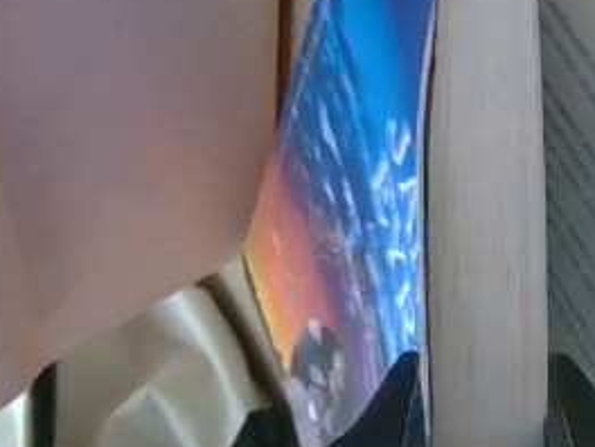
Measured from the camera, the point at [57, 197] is 0.273 m away.
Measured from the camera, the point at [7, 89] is 0.239 m away.
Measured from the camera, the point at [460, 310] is 0.117 m away.
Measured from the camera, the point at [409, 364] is 0.130 m away.
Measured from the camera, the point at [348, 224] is 0.222 m away.
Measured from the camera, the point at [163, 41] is 0.263 m away.
